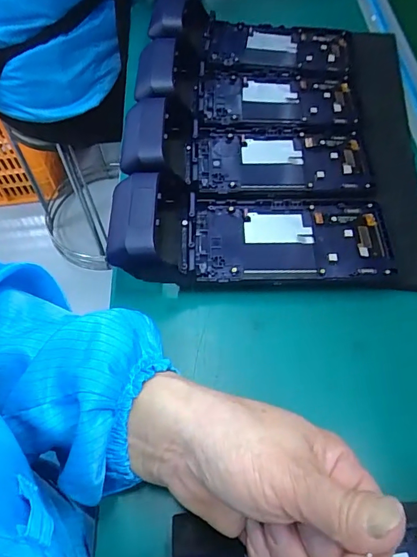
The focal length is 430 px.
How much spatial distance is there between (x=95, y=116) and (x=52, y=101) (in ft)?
0.26

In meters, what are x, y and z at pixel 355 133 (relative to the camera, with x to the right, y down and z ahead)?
(0.142, -0.140, 0.414)

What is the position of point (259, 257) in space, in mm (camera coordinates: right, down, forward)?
(41, -17, 348)

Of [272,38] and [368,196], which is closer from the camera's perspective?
[368,196]

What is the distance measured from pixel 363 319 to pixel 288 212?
10.9cm

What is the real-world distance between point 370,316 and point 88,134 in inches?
25.26

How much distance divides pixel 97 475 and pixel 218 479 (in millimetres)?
69

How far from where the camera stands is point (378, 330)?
333 millimetres

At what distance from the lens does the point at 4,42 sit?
588 mm

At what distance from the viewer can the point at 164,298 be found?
354 millimetres

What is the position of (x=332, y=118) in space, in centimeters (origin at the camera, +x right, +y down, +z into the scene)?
(12.3, -15.8, 42.5)

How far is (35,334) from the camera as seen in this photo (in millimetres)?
268

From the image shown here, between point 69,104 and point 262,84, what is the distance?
36.3 centimetres

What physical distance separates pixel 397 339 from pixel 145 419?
8.14 inches

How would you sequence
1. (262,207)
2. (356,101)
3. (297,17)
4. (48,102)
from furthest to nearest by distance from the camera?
(48,102), (297,17), (356,101), (262,207)

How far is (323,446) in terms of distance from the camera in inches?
8.54

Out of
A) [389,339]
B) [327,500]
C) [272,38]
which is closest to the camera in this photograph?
[327,500]

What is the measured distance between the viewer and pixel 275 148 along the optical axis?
0.41 meters

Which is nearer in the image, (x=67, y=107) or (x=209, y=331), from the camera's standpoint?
(x=209, y=331)

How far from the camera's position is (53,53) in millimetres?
613

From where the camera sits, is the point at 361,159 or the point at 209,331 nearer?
the point at 209,331

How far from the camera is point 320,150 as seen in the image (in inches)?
15.85

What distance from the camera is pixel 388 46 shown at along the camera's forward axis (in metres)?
0.49
